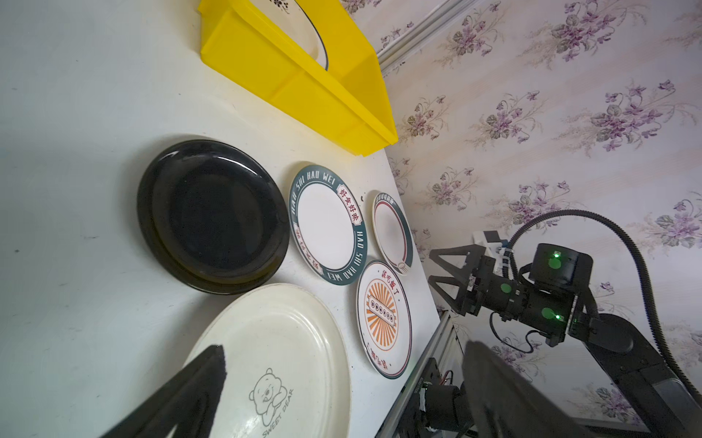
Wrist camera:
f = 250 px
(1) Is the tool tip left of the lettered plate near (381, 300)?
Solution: yes
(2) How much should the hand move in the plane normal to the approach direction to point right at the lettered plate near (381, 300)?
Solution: right 0.068 m; down 0.242 m
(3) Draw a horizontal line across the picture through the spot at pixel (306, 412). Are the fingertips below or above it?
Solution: above
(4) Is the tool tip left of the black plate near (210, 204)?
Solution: no
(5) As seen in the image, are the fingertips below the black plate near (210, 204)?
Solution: yes
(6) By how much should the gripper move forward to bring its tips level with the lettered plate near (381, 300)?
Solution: 0.276 m
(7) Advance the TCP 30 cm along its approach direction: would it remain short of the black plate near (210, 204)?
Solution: no
